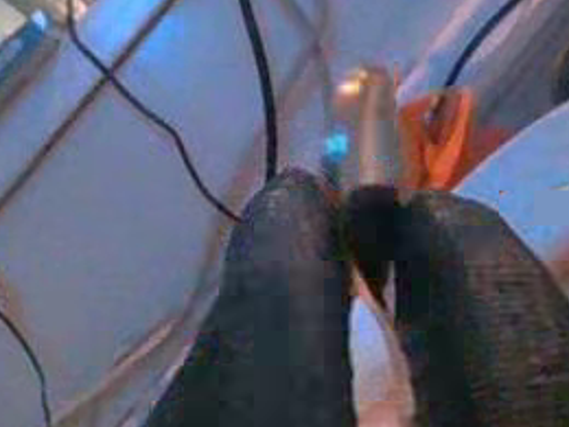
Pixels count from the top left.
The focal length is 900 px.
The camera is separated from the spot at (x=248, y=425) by 6.4 centimetres.
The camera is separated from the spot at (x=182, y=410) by 6.8 centimetres.
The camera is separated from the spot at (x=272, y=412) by 6.4 centimetres.
